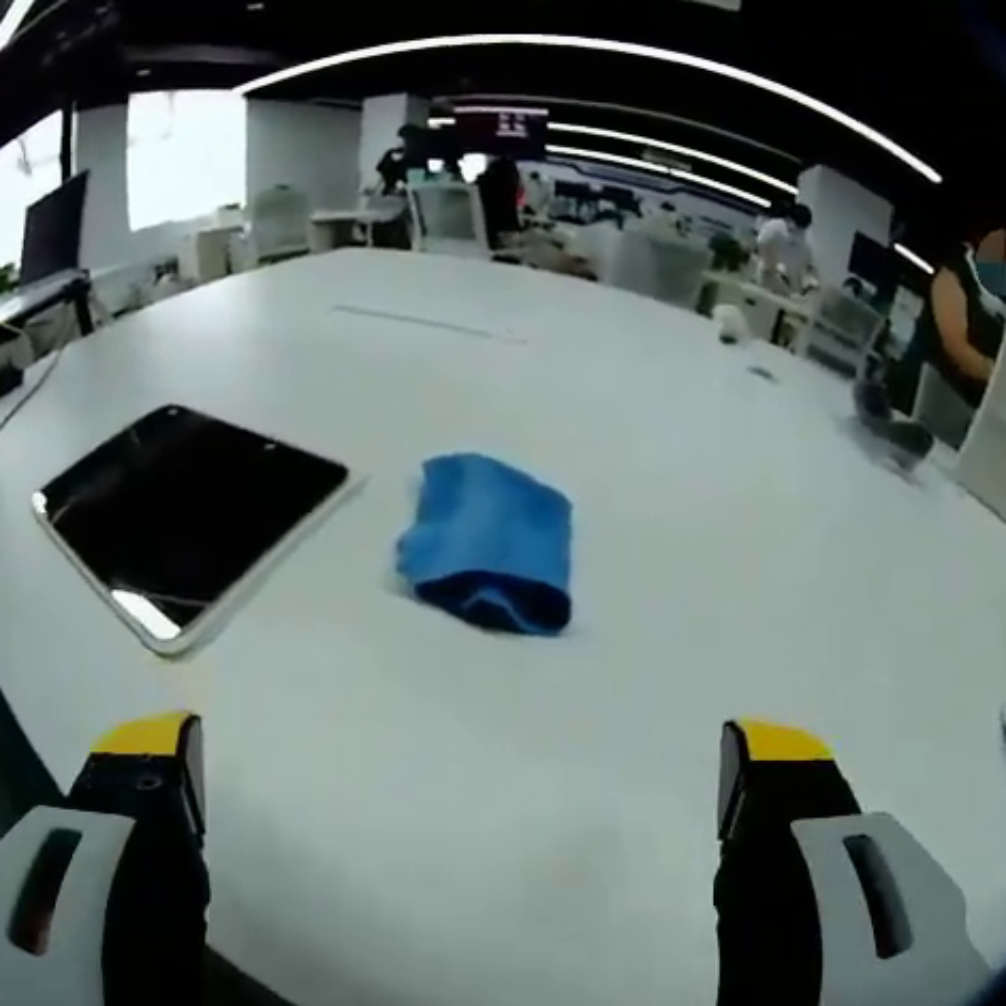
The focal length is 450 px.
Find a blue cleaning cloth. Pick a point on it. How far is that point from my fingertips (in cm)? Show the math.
Where the fingertips would meet: pixel (479, 705), depth ≈ 12.8 cm
Blue cleaning cloth: pixel (483, 554), depth ≈ 20.3 cm
Ahead = object depth - fingertip depth = 20.3 - 12.8 = 7.5 cm
Right of the fingertips ≈ 0.8 cm
Down from the fingertips ≈ -4.1 cm
Distance = √(ahead² + right² + down²) = √(7.5² + 0.8² + (-4.1)²) = 8.6 cm
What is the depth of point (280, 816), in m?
0.132
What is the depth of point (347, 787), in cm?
14.4
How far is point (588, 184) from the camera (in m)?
4.271
